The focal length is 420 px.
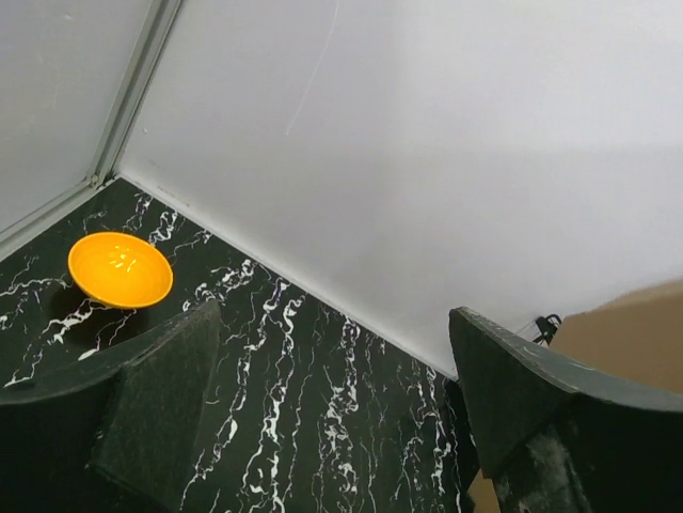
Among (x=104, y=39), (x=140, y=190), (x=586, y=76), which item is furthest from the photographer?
(x=140, y=190)

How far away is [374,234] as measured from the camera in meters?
0.78

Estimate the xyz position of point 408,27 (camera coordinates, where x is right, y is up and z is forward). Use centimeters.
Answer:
(9.4, 33.4, 59.2)

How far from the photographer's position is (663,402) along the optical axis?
6.7 centimetres

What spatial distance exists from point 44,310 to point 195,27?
450mm

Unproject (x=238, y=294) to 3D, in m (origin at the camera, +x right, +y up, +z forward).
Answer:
(-0.178, -0.058, 0.709)

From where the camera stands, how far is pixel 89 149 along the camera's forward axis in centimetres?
63.8

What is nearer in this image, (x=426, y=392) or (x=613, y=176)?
(x=613, y=176)

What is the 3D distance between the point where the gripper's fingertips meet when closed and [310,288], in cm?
69.2

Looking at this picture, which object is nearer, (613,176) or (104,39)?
(104,39)

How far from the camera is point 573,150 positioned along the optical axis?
665 mm

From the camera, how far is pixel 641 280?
78.6 centimetres

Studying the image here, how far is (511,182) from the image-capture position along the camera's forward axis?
0.70 meters

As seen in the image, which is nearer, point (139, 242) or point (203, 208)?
point (139, 242)

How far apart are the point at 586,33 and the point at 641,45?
0.08 metres

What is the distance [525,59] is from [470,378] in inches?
24.46

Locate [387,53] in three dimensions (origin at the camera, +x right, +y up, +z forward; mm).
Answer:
(67, 306, 614)

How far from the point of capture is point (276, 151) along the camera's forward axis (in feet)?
2.33

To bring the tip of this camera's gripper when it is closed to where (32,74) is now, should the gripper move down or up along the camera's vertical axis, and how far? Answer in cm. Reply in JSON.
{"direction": "up", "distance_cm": 21.2}

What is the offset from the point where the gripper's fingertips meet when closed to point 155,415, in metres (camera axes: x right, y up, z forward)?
(-0.042, -0.017, -0.053)

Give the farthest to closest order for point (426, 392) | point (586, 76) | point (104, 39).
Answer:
point (426, 392), point (586, 76), point (104, 39)

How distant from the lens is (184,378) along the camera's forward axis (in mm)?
113

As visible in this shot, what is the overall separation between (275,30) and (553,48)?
40.3 cm

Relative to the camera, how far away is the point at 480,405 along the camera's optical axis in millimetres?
114

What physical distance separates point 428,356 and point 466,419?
0.15 metres

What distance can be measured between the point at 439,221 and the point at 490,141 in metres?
0.16

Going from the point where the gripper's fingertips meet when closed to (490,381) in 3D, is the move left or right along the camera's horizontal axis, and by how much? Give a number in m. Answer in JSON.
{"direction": "right", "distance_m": 0.040}
